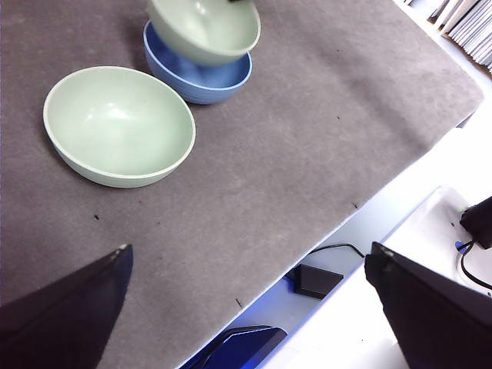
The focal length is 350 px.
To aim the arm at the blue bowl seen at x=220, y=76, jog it 44 mm left and 43 mm up.
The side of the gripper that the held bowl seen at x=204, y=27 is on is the left.
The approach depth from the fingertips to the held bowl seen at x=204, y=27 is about 410 mm.
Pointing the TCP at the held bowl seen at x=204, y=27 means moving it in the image up.
